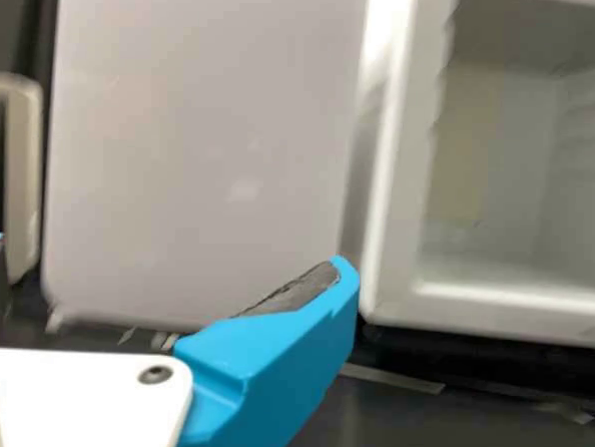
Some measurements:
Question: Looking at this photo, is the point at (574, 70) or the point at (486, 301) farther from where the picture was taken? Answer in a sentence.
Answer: Of the point at (574, 70) and the point at (486, 301), the one with the larger depth is the point at (574, 70).

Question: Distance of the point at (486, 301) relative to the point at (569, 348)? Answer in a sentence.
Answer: The real-world distance between the point at (569, 348) and the point at (486, 301) is approximately 87 millimetres.

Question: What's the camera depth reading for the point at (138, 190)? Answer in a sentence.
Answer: In this image, the depth of the point at (138, 190) is roughly 411 millimetres.

